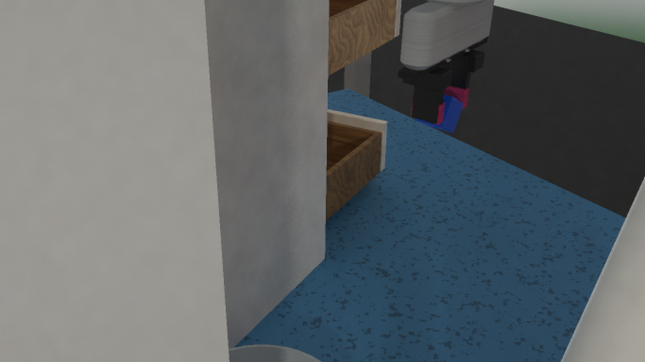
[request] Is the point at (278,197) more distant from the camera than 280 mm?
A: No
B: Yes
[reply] B
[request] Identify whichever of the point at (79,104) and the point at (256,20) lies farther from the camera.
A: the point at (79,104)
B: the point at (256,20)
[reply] B
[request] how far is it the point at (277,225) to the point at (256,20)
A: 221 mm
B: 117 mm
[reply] A
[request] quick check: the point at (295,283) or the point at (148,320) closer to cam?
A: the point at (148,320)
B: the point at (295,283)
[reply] A
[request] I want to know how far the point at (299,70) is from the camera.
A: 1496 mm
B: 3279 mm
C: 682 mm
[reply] C
